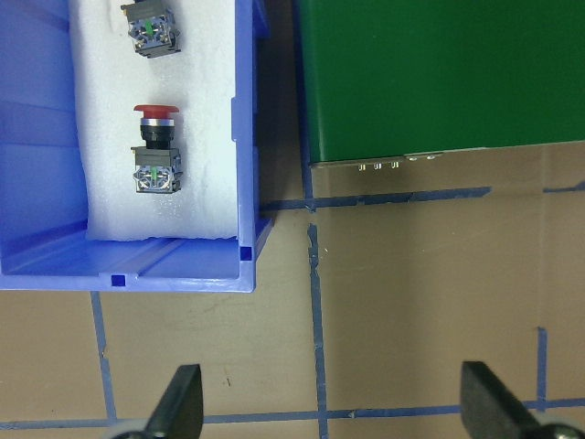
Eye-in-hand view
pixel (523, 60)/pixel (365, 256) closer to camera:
pixel (523, 60)
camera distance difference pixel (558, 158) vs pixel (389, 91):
0.07 m
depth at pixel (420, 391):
0.47 m
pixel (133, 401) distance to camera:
0.48 m
